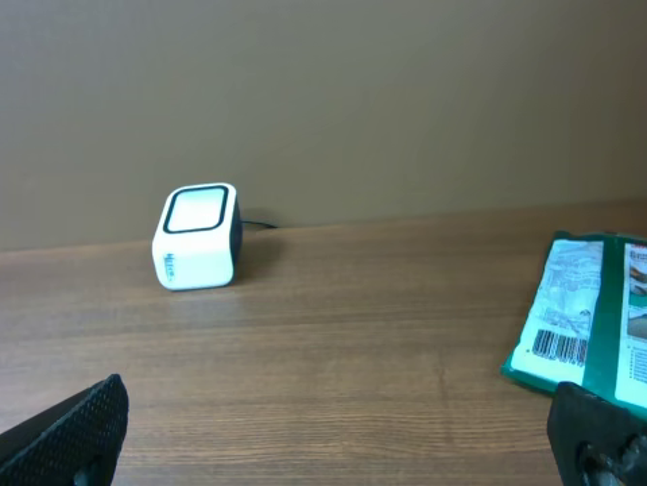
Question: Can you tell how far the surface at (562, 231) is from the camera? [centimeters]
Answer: The depth is 52.7 centimeters.

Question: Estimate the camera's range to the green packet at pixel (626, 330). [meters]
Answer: The depth is 0.337 meters.

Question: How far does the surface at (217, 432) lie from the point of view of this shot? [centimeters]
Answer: Looks like 32.4 centimeters.

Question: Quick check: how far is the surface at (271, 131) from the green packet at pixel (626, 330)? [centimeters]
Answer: About 44.2 centimeters apart.

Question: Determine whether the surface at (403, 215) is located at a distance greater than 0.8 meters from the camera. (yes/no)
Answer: No

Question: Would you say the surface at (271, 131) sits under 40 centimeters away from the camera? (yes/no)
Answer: No

